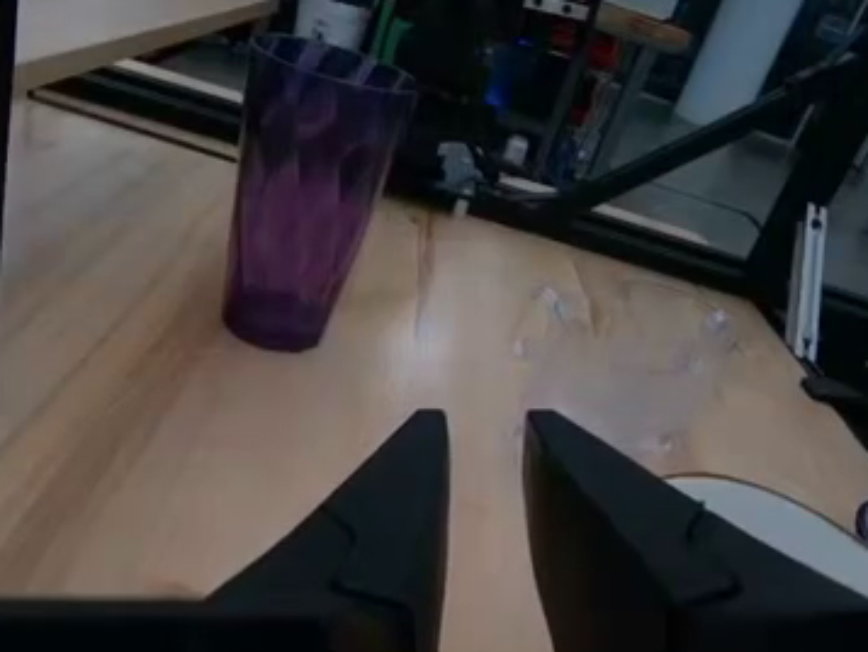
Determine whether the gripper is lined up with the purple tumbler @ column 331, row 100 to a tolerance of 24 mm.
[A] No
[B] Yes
A
